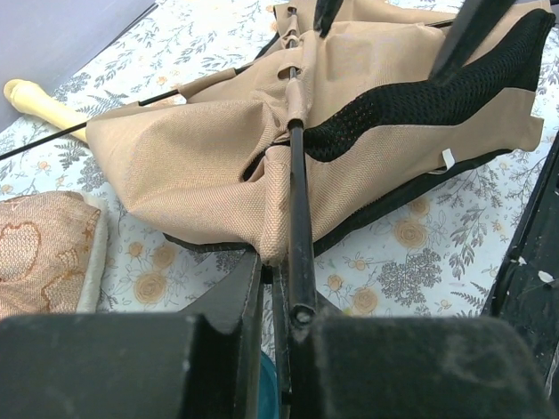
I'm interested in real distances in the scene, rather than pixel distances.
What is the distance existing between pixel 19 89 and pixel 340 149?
0.56 meters

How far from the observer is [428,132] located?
0.18 metres

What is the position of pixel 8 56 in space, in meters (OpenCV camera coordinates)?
(-0.405, -0.229, 0.509)

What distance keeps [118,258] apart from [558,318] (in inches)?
20.38

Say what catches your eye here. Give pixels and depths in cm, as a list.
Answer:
- thin black pole (298, 219): 11.1 cm
- pale bone-like stick (38, 101): 50.6 cm

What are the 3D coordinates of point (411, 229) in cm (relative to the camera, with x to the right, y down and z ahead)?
(16.6, 2.6, 44.1)

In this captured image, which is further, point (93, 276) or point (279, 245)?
point (93, 276)

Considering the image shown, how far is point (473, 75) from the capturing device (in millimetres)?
206

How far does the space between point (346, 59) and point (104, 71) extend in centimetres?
47.8

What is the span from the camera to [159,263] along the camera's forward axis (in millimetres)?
428

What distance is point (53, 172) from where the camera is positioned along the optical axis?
49.2 centimetres

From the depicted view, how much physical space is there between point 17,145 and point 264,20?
46.0cm

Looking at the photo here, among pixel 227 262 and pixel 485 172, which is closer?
pixel 227 262

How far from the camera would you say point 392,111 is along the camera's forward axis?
17.0 cm

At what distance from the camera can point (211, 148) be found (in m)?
0.19

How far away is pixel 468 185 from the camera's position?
1.536ft

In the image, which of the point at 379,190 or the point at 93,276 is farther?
the point at 93,276

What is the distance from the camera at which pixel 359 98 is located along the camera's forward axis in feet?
0.57
